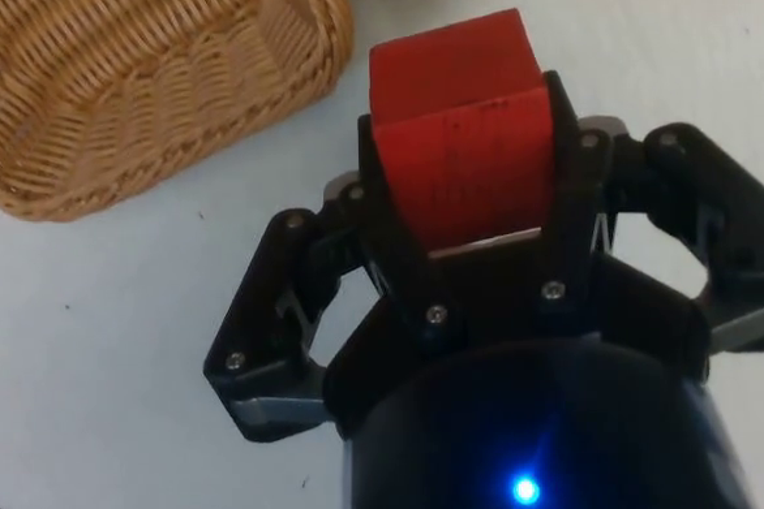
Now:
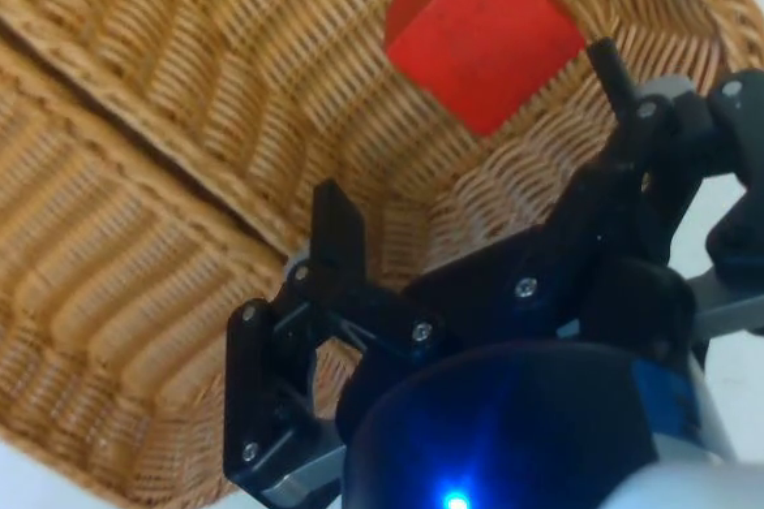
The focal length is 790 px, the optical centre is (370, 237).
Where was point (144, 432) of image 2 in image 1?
[31, 122]
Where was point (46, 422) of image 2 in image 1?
out of view
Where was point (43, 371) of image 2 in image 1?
out of view
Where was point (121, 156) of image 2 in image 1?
out of view
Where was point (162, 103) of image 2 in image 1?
out of view
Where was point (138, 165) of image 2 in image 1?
out of view
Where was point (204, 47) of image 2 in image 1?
out of view
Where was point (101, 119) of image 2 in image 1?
out of view
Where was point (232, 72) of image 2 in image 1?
out of view
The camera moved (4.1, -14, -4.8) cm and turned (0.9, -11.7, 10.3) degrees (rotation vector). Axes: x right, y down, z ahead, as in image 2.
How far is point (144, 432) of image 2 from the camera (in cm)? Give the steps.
Match in image 1: (31, 122)
Lens distortion: small
Without the rotation = (31, 122) rotated by (-0.9, 11.7, -10.3) degrees = (196, 186)
Shift in y = 186 - 432 = -246 px
Pixels from centre = 186 - 237 = -51 px
Depth = (focal length * move down - pixels from centre * move ahead) / shift = (790 * (-14) - (-51) * (-4.8)) / (-246) = (-11060 - 244.8) / (-246) = -11304.8 / (-246) = 46.0 cm
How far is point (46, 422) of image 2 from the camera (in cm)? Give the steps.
Match in image 1: out of view, so can't triangulate
Depth: about 43.3 cm
